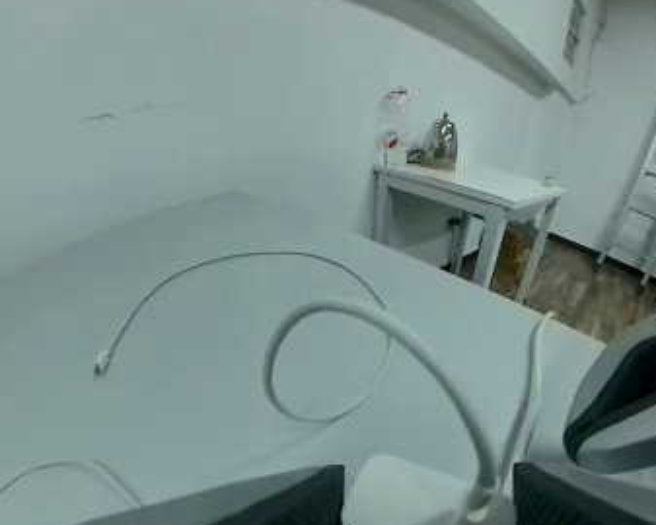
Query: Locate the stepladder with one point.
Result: (655, 175)
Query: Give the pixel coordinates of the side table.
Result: (466, 193)
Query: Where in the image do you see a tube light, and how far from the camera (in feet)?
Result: The camera can't see the tube light from here.
